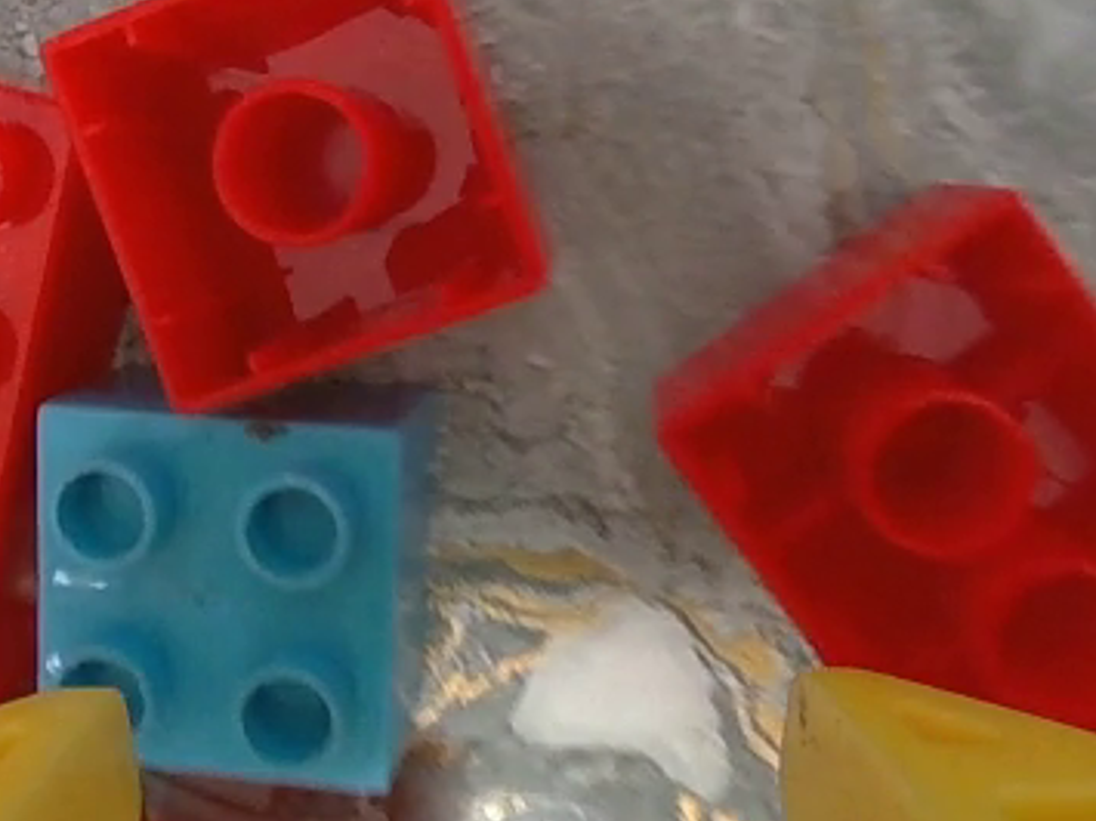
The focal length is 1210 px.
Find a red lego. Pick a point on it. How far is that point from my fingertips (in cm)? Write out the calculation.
Where the fingertips would meet: pixel (459, 735), depth: about 9.3 cm
Red lego: pixel (294, 152), depth: about 9.9 cm
Forward = object depth - fingertip depth = 9.9 - 9.3 = 0.6 cm
Right of the fingertips: about -1.3 cm
Down from the fingertips: about -4.6 cm
Distance = sqrt(forward^2 + right^2 + down^2) = sqrt(0.6^2 + (-1.3)^2 + (-4.6)^2) = 4.8 cm
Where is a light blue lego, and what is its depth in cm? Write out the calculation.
Location: (233, 569)
Opposite edges: (232, 774), (236, 416)
Span in pixels = sqrt((236 - 232)^2 + (774 - 416)^2) = 358 px
Real span: about 3.1 cm
Distance = focal length * real span / span in pixels = 1210 * 3.1 / 358 = 10.5 cm
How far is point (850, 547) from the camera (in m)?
0.09
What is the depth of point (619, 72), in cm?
11.2
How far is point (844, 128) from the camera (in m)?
0.11
